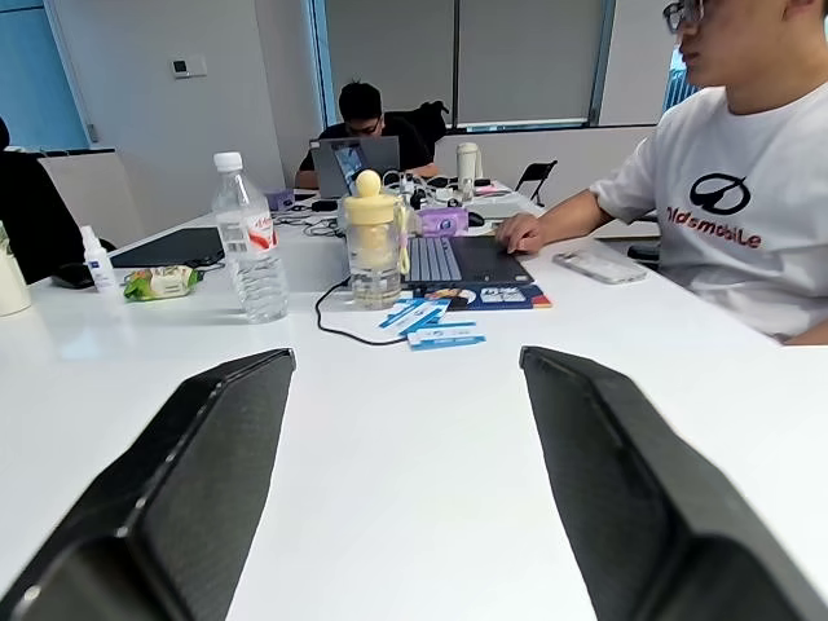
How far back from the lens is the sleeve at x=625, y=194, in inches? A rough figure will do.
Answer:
Roughly 35 inches.
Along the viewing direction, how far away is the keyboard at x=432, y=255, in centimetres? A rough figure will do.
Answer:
Its depth is about 86 centimetres.
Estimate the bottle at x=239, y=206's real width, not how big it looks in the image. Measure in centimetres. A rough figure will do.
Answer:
Best guess: 7 centimetres.
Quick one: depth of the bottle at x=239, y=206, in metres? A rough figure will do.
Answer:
Somewhere near 0.52 metres.
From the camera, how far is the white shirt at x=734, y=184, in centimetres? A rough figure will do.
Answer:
Around 64 centimetres.
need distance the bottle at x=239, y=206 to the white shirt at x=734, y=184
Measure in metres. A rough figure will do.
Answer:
It comes to 0.77 metres.
